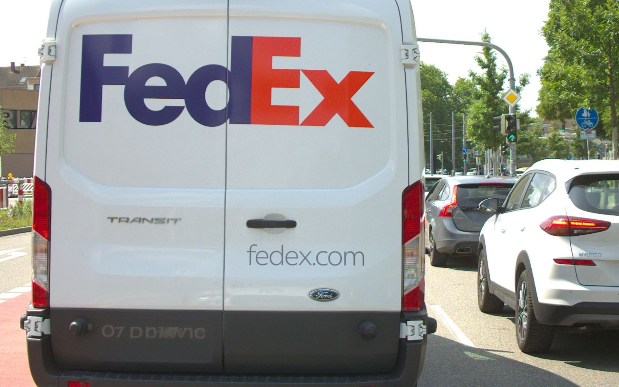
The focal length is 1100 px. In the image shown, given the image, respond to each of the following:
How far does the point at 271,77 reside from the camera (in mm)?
5276

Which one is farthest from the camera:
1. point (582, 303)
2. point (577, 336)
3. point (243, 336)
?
point (577, 336)

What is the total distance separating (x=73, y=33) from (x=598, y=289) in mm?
4878

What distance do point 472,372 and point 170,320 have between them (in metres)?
3.95

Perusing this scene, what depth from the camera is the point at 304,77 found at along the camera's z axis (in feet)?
17.3

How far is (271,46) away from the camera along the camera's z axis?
5.34 metres

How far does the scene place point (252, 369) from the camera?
5.23m

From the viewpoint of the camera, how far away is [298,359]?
5.20 m

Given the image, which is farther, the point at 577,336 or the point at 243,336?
the point at 577,336

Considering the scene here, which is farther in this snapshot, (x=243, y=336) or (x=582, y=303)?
(x=582, y=303)

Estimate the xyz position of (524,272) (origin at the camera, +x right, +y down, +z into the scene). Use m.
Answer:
(1.96, 0.74, 10.00)

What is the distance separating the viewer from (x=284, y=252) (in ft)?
17.1

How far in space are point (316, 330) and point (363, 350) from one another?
0.24m

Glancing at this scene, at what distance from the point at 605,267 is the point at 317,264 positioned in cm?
400

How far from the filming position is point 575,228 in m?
8.63

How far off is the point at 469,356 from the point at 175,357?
14.8 feet

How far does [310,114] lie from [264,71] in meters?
0.31

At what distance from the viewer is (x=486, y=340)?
33.5ft

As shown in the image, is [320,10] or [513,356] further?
[513,356]

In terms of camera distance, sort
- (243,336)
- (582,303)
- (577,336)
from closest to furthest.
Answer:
(243,336)
(582,303)
(577,336)

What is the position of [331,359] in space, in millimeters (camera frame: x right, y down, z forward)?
(111, 784, 5142)

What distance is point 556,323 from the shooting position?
8720 mm

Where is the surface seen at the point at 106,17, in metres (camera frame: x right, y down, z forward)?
(-0.97, -0.83, 5.36)
